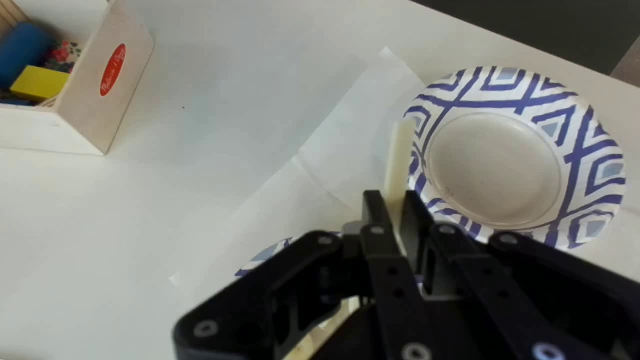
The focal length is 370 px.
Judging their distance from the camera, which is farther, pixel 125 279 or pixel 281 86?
pixel 281 86

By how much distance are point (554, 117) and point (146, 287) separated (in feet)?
1.100

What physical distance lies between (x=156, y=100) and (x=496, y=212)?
308 mm

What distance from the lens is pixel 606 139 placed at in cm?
25.9

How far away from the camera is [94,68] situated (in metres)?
0.292

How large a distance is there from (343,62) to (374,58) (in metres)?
0.030

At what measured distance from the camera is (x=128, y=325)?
256mm

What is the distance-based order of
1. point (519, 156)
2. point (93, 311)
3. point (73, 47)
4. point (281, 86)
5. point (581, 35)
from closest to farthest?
point (93, 311), point (519, 156), point (281, 86), point (73, 47), point (581, 35)

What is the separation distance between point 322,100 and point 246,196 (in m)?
0.110

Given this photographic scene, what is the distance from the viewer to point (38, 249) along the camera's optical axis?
28.3 centimetres

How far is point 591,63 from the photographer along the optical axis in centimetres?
64.9

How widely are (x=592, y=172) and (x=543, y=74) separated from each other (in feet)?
0.378

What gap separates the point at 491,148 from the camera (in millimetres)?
300

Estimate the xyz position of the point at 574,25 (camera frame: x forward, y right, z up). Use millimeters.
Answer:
(621, 425, 265)

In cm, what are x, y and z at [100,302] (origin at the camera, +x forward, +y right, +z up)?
(26.4, -16.0, -8.6)

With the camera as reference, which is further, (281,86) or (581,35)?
(581,35)

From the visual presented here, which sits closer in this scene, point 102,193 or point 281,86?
point 102,193

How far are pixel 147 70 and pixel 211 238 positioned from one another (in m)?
0.189

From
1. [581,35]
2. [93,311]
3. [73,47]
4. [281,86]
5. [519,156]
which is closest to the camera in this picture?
[93,311]

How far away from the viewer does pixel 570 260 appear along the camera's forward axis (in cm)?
10.9

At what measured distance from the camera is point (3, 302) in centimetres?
26.7

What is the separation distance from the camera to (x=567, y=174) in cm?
27.8

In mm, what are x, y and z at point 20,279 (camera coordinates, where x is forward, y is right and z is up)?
(274, -225, -73)
